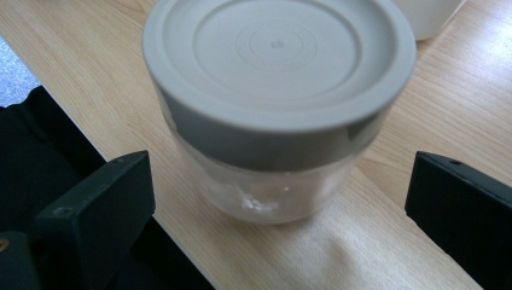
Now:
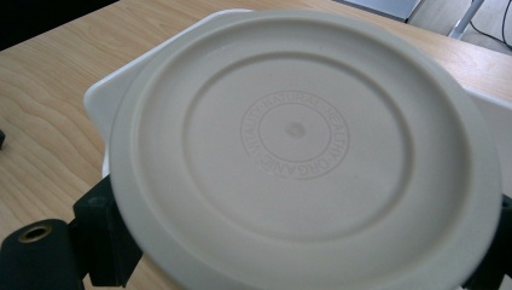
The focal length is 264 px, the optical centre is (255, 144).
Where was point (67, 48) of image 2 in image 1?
out of view
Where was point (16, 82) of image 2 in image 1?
out of view
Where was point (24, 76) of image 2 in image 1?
out of view
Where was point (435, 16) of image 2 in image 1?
out of view
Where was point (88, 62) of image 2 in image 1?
out of view
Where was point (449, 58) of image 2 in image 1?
out of view
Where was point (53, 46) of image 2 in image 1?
out of view
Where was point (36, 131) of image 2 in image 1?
out of view
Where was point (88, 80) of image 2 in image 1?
out of view
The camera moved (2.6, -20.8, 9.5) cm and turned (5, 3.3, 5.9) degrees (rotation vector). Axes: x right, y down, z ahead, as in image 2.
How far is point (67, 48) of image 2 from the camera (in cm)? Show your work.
Same point in image 1: out of view, so can't triangulate
Depth by eye ~ 31.8 cm
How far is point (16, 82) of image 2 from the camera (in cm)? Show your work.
Same point in image 1: out of view, so can't triangulate
Depth by eye ~ 27.9 cm
